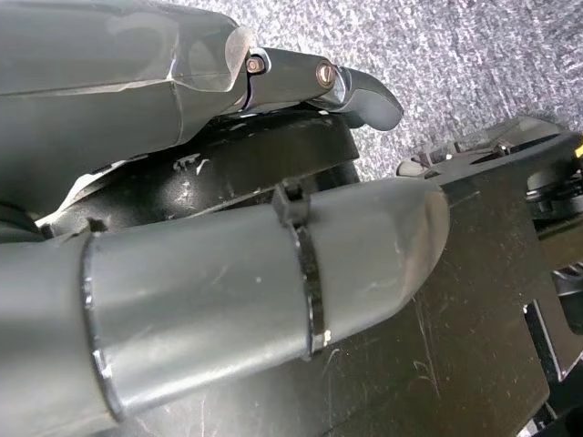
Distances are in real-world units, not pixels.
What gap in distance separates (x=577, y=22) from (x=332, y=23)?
0.375 metres

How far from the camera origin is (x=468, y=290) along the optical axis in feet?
0.442

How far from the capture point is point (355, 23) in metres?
0.678

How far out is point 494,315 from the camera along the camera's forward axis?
14.0cm

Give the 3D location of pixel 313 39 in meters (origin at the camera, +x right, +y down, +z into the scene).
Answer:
(0.042, -0.335, 0.730)

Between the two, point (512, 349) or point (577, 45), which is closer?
point (512, 349)

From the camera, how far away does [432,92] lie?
2.097ft

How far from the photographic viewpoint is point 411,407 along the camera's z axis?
0.392 feet

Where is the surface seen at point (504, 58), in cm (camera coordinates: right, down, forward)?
(31.6, -23.7, 56.9)

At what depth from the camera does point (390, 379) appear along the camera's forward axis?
0.385 feet

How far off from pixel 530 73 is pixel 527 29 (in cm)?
6.0

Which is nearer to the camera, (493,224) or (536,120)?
(493,224)

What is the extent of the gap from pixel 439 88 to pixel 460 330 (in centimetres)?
58.9

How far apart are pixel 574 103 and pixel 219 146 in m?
0.612

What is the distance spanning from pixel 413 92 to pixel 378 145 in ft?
0.359

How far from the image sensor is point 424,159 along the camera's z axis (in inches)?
25.79

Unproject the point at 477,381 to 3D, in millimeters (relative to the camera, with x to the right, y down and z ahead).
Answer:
(64, 56, 132)

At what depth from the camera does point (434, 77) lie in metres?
0.631

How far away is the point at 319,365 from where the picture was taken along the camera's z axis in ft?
0.358

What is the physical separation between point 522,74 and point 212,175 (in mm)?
612
